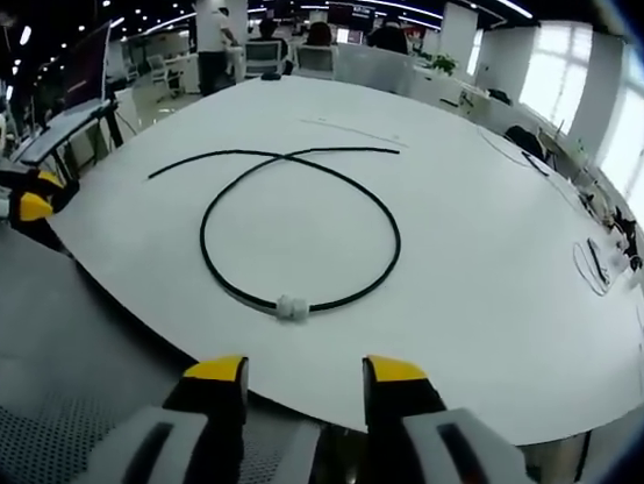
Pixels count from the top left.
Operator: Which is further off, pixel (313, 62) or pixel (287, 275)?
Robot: Looks like pixel (313, 62).
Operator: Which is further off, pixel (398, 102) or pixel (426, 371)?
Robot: Looks like pixel (398, 102).
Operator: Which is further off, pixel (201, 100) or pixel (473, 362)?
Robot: Looks like pixel (201, 100).
